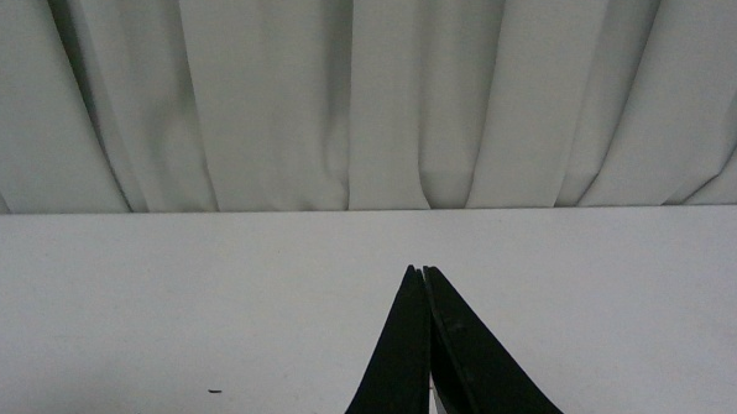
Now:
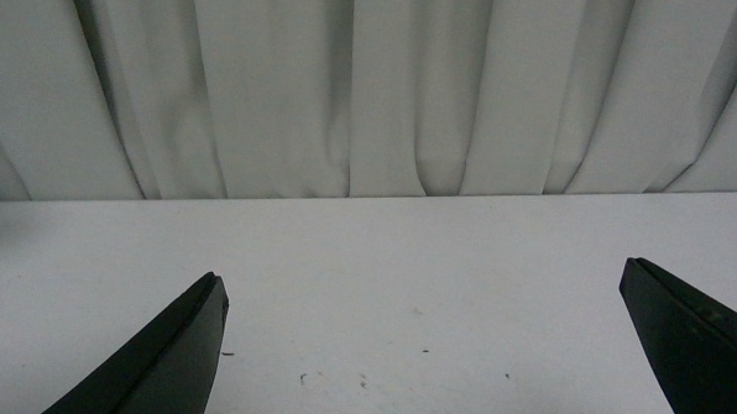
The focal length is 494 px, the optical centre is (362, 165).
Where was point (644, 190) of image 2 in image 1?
[663, 203]
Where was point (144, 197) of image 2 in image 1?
[130, 210]
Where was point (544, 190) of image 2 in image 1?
[556, 203]
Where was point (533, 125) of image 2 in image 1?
[547, 135]
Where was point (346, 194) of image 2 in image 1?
[345, 207]
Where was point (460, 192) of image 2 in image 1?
[467, 205]
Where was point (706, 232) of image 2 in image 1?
[732, 250]
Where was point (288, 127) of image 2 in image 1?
[283, 137]
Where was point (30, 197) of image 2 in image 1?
[8, 210]
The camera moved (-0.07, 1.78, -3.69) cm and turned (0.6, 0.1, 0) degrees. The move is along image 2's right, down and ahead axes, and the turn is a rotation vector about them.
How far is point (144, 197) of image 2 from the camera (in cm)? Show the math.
Same point in image 1: (130, 210)
Lens distortion: small
With the camera's turn undone = (130, 210) rotated by (-0.6, -0.1, 0) degrees = (129, 215)
Parallax in y = 215 - 197 = 18 px
Pixels from centre = 215 - 165 = 50 px
Depth = (focal length · move down - pixels from centre · move ahead) / parallax = (494 · 1.78 - 50 · (-3.69)) / 18 = (879.32 - (-184.5)) / 18 = 1063.82 / 18 = 59.1 cm
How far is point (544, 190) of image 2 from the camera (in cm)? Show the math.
Same point in image 1: (556, 203)
Lens distortion: small
With the camera's turn undone = (556, 203) rotated by (-0.6, -0.1, 0) degrees = (555, 208)
Parallax in y = 208 - 190 = 18 px
Pixels from centre = 208 - 165 = 43 px
Depth = (focal length · move down - pixels from centre · move ahead) / parallax = (494 · 1.78 - 43 · (-3.69)) / 18 = (879.32 - (-158.67)) / 18 = 1037.99 / 18 = 57.7 cm
